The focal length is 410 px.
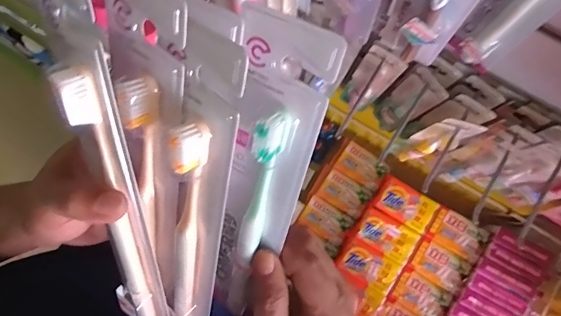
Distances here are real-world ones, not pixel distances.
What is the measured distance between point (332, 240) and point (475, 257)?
27.6cm

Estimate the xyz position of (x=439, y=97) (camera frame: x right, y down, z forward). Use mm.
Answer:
(185, -71, 481)

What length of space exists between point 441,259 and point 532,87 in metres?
0.47

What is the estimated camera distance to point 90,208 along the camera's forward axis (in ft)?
0.69

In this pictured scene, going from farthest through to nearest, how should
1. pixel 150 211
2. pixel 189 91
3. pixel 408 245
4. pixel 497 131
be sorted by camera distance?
pixel 408 245
pixel 497 131
pixel 150 211
pixel 189 91

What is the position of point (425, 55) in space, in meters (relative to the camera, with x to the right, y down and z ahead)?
(0.132, -0.094, 0.377)

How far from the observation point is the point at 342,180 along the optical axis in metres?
0.88

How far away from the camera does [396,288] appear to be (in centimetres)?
82.1

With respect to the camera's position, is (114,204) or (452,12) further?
(452,12)

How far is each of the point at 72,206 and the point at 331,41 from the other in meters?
0.15

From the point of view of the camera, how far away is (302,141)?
0.20 metres

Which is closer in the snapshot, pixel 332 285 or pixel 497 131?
pixel 332 285

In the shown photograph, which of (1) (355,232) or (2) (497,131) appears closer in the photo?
(2) (497,131)

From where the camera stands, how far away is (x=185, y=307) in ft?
0.91

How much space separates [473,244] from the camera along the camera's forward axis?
818 millimetres

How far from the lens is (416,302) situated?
0.82 metres

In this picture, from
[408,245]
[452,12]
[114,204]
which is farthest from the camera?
[408,245]

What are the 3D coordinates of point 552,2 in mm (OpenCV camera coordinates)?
(190, -109, 290)

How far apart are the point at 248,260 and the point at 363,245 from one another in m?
0.60

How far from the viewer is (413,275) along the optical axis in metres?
0.83

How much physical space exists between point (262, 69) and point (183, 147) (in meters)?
0.05

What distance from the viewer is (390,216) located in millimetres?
831

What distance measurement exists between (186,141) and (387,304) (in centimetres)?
74.1
